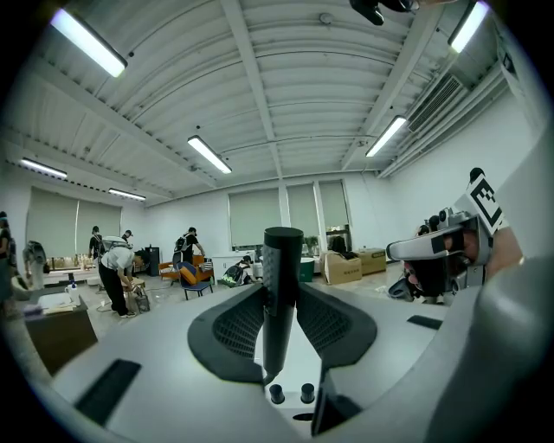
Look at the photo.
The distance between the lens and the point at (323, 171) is 3.1m.
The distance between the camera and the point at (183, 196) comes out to 3.5m.
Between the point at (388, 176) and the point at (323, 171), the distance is 2.1m.
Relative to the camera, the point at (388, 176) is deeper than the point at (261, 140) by 1.0m.
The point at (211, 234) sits 3.5m from the camera.
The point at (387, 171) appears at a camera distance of 2.7m.
